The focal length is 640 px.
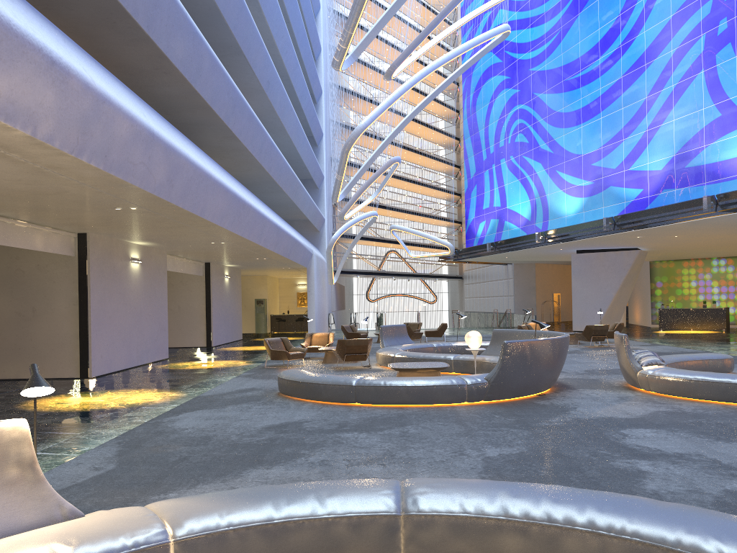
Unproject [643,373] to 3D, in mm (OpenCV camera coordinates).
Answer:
(4665, 1274, 10837)

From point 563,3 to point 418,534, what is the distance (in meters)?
31.4

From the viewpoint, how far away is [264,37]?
24093 mm

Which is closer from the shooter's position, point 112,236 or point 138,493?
point 138,493

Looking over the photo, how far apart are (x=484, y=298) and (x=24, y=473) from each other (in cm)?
5021

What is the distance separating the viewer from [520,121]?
33.8m

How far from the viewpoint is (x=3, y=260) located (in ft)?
49.6

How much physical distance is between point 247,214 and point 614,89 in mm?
17851

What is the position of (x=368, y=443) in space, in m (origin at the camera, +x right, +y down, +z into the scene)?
(0.00, 1.68, 7.35)

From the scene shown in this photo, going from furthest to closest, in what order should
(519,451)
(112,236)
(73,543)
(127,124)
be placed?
(112,236)
(127,124)
(519,451)
(73,543)

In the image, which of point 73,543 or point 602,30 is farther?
point 602,30

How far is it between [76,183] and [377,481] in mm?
7220

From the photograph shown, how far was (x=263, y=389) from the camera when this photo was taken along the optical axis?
40.3ft

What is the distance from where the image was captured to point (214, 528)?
3.64 m

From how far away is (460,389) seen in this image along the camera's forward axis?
988cm

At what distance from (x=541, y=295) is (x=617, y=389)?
35.2 meters

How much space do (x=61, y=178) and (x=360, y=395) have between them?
5.36 meters

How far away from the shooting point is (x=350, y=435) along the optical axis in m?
7.86

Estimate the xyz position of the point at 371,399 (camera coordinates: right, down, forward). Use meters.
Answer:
(0.05, 1.58, 9.96)

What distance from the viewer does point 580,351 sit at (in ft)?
65.5

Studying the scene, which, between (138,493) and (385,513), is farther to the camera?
(138,493)

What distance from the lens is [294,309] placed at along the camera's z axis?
42.7 m

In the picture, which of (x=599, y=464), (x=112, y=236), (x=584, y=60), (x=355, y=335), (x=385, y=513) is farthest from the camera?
(x=584, y=60)
